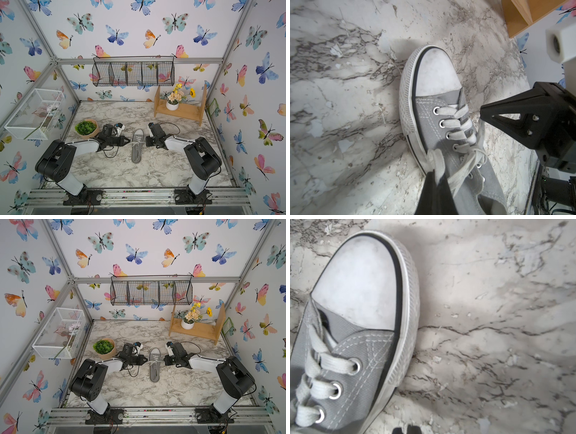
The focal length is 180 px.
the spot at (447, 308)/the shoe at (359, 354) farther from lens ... The spot at (447, 308).
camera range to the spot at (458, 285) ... 14 centimeters.
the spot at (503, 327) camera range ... 13 centimeters.
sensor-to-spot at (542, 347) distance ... 12 centimeters.
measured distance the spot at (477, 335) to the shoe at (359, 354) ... 8 centimeters.
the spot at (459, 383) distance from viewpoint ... 13 centimeters.
